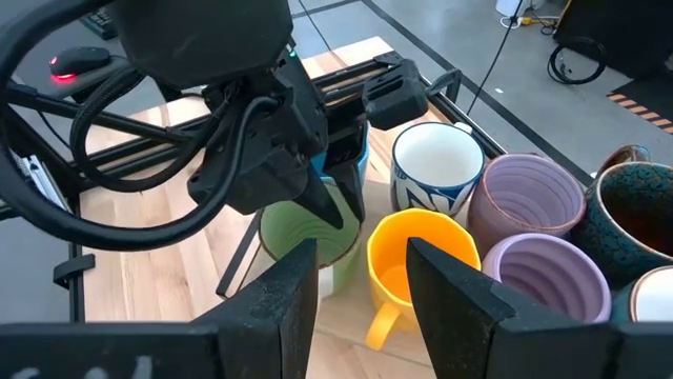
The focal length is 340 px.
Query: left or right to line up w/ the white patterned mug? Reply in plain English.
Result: Relative to my fingers, the white patterned mug is on my right.
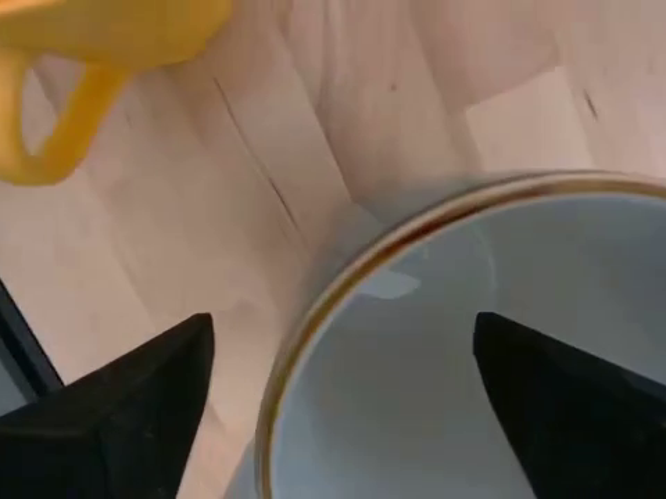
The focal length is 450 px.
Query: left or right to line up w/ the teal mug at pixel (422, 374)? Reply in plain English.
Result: Relative to my fingers, the teal mug at pixel (422, 374) is on my right.
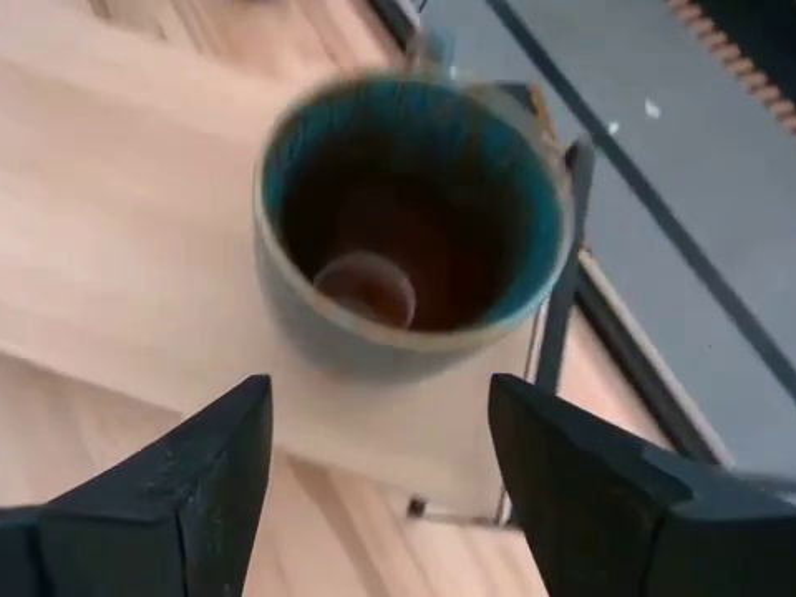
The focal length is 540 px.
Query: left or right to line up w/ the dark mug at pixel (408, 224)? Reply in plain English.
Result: Relative to my fingers, the dark mug at pixel (408, 224) is on my right.
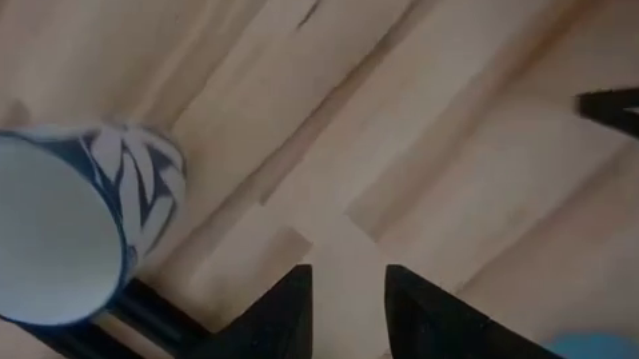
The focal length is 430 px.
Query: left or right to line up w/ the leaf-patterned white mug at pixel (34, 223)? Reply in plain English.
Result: Relative to my fingers, the leaf-patterned white mug at pixel (34, 223) is on my left.
